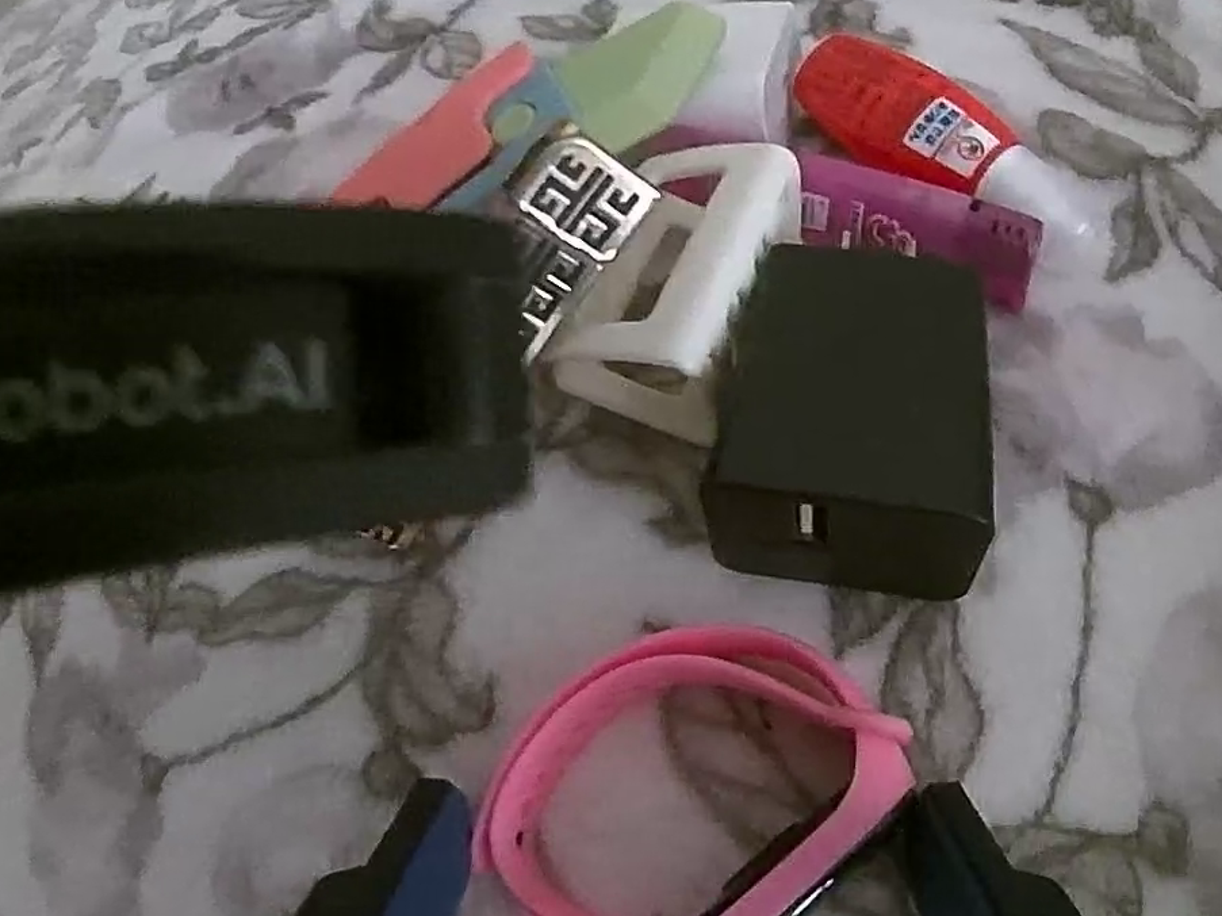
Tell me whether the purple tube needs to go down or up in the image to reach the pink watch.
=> down
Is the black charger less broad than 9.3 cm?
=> Yes.
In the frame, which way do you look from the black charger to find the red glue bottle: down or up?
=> up
